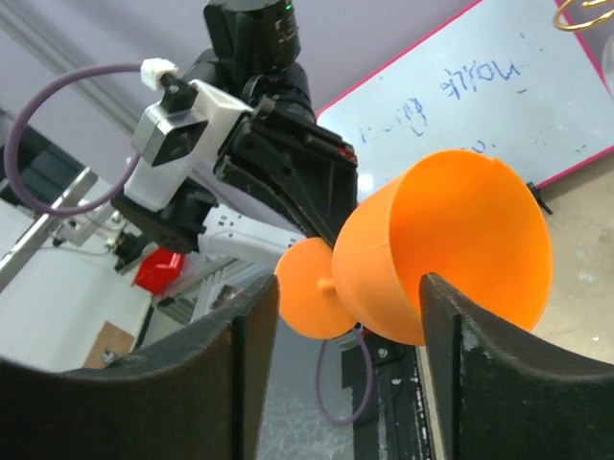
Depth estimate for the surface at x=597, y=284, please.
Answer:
around 48.5 cm
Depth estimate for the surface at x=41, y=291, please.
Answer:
around 272.1 cm
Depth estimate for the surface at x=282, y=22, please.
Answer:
around 34.0 cm
